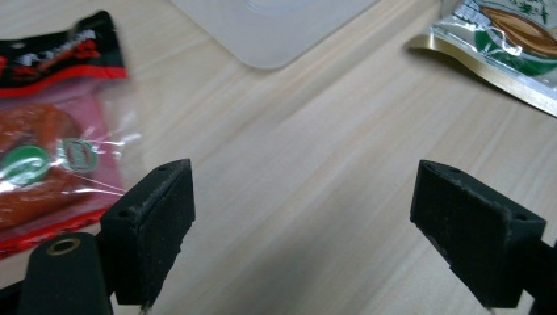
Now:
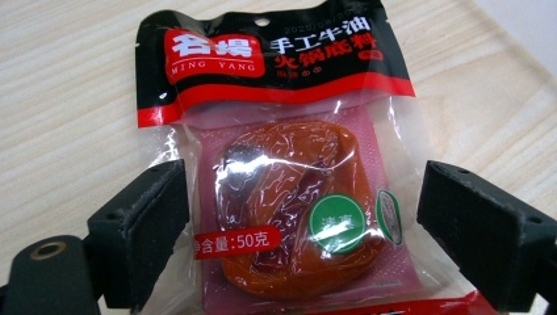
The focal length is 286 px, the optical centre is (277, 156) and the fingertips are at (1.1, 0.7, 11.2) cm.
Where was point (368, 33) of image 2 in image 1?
[91, 40]
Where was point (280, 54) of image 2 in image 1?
[23, 65]
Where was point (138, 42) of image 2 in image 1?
out of view
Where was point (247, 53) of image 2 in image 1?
out of view
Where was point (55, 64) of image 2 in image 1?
out of view
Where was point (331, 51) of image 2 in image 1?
[61, 57]
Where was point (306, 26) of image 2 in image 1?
[52, 43]
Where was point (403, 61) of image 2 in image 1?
[120, 55]
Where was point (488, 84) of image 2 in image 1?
[194, 63]
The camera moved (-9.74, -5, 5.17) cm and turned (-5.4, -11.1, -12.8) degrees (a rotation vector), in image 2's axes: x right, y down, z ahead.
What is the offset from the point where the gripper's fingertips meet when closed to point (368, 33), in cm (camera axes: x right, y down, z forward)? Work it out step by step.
Match in image 1: (91, 40)
Lens distortion: small
Corrected for the turn = (91, 40) rotated by (5.4, 11.1, 12.8) degrees = (185, -12)
Shift in x = 185 − 368 = -183 px
Pixels from centre = 185 − 277 = -92 px
Depth = (focal length × move right − pixels from centre × move ahead) / shift = (286 × (-9.74) − (-92) × 5.17) / (-183) = (-2785.64 − (-475.64)) / (-183) = -2310 / (-183) = 12.6 cm
Right of the camera = (x − centre x) × depth / focal length = (368 − 277) × 12.6 / 286 = 4.0 cm
Down from the camera = (y − centre y) × depth / focal length = (33 − 156) × 12.6 / 286 = -5.4 cm
Offset = (right, down, depth) − fingertips = (4.0, -5.4, 12.6) − (1.1, 0.7, 11.2) = (2.9, -6.1, 1.4) cm
Between the fingers? no
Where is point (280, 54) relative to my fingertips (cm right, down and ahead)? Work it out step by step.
Match in image 1: (23, 65)
Lens distortion: small
Corrected for the turn = (23, 65) rotated by (5.4, 11.1, 12.8) degrees = (126, 4)
Shift in x = 126 − 280 = -154 px
Pixels from centre = 126 − 277 = -151 px
Depth = (focal length × move right − pixels from centre × move ahead) / shift = (286 × (-9.74) − (-151) × 5.17) / (-154) = (-2785.64 − (-780.67)) / (-154) = -2004.97 / (-154) = 13.0 cm
Right of the camera = (x − centre x) × depth / focal length = (280 − 277) × 13.0 / 286 = 0.1 cm
Down from the camera = (y − centre y) × depth / focal length = (54 − 156) × 13.0 / 286 = -4.6 cm
Offset = (right, down, depth) − fingertips = (0.1, -4.6, 13.0) − (1.1, 0.7, 11.2) = (-1.0, -5.3, 1.8) cm
Between the fingers? no
